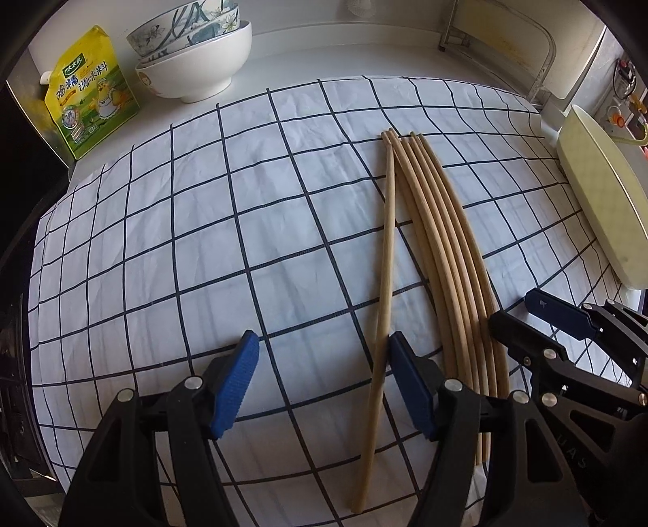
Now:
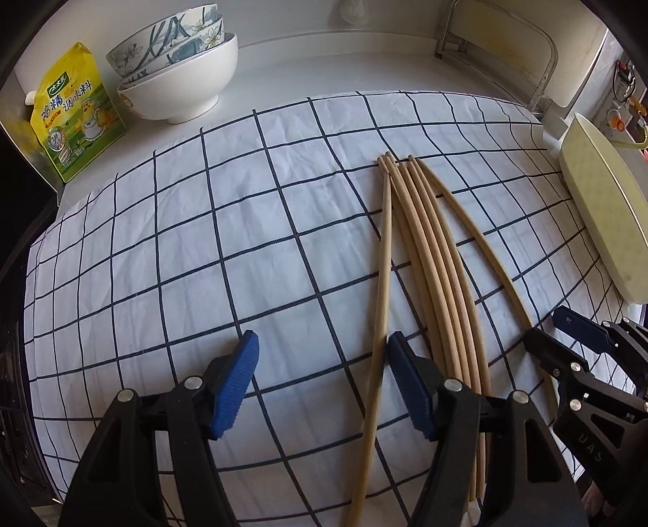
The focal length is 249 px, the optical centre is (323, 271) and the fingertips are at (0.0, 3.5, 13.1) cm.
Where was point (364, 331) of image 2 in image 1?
[370, 278]
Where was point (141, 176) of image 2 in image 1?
[157, 147]
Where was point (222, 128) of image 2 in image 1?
[238, 104]
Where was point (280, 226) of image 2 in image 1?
[291, 187]
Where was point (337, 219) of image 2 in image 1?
[344, 182]
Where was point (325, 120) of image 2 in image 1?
[333, 99]
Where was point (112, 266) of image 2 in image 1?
[126, 227]
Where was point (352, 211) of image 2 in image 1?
[357, 175]
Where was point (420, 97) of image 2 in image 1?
[422, 83]
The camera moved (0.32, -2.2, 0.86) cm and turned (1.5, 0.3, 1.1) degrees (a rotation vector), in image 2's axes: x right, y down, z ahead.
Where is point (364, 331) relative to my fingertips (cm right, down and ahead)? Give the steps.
Same point in image 1: (370, 278)
Lens distortion: small
Without the rotation = (370, 278) rotated by (-1.5, -0.3, -1.1) degrees = (369, 284)
Shift in y = 284 − 331 = -47 px
Pixels from centre = 284 − 271 = 13 px
Depth = (focal length × move down − pixels from centre × move ahead) ÷ shift = (249 × (-2.2) − 13 × 0.86) ÷ (-47) = (-547.8 − 11.18) ÷ (-47) = -558.98 ÷ (-47) = 11.9 cm
Right of the camera = (x − centre x) × depth ÷ focal length = (364 − 323) × 11.9 ÷ 249 = 2.0 cm
Down from the camera = (y − centre y) × depth ÷ focal length = (331 − 271) × 11.9 ÷ 249 = 2.9 cm
From the fingertips = (right, down, depth) − fingertips = (2.0, 2.9, 11.9) − (0.0, 3.5, 13.1) = (2.0, -0.6, -1.2) cm
Between the fingers? maybe
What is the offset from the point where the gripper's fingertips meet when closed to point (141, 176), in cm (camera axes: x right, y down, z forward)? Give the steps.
Same point in image 1: (157, 147)
Lens distortion: too large to triangulate
Estimated depth ≈ 14.6 cm
Right of the camera ≈ -14.3 cm
Down from the camera ≈ -7.5 cm
From the fingertips = (right, down, depth) − fingertips = (-14.3, -7.5, 14.6) − (0.0, 3.5, 13.1) = (-14.3, -11.0, 1.5) cm
Between the fingers? no
